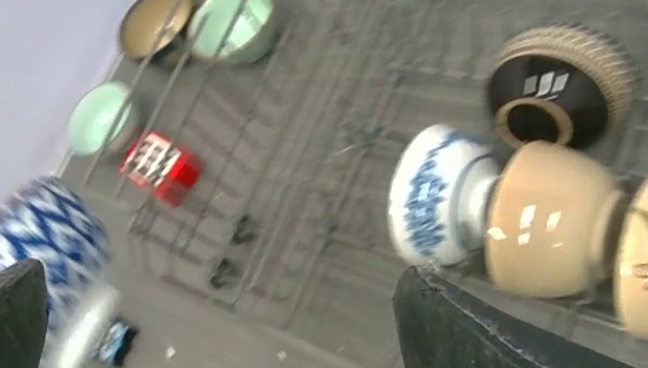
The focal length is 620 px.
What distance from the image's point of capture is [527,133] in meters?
0.510

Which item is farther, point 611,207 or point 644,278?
point 611,207

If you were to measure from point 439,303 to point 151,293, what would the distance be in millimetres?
626

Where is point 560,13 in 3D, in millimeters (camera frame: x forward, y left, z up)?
(639, -225, 164)

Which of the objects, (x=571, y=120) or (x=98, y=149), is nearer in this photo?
(x=571, y=120)

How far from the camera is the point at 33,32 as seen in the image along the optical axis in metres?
0.865

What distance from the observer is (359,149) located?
0.664m

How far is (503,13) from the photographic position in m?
0.663

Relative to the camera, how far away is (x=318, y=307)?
60.9 cm

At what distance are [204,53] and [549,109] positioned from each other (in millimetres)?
433

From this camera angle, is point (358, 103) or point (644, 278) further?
point (358, 103)

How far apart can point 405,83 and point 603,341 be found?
1.023ft

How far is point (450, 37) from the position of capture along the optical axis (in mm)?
677

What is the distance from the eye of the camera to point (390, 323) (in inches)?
22.62

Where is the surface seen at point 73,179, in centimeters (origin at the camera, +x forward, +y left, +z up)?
(83.5, 35.6, 0.7)

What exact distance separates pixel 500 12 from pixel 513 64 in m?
0.183

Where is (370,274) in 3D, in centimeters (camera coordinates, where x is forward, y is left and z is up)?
(60.1, -4.3, -8.7)

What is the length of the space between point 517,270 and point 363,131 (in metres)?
0.270

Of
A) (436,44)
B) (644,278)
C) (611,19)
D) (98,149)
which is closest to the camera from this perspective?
(644,278)

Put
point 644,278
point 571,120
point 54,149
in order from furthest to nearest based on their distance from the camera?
1. point 54,149
2. point 571,120
3. point 644,278

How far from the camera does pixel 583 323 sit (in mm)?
516

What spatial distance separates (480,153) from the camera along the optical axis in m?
0.490

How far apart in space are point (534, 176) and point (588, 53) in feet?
0.375
